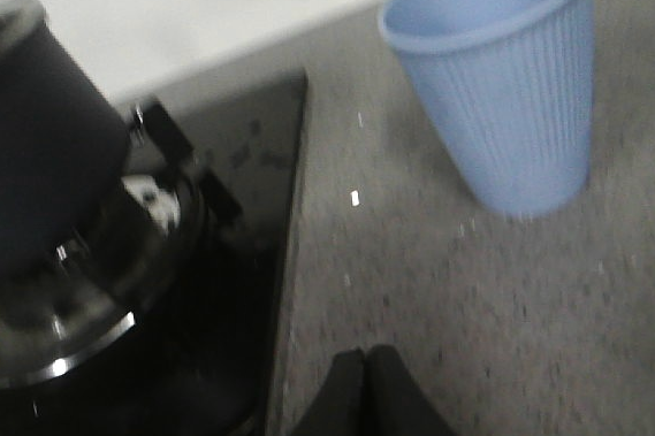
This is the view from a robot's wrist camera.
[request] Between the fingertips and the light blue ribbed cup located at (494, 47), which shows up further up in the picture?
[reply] In the picture, the light blue ribbed cup located at (494, 47) appears further up.
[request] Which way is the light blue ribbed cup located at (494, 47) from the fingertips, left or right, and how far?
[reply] It's 4.4 cm right.
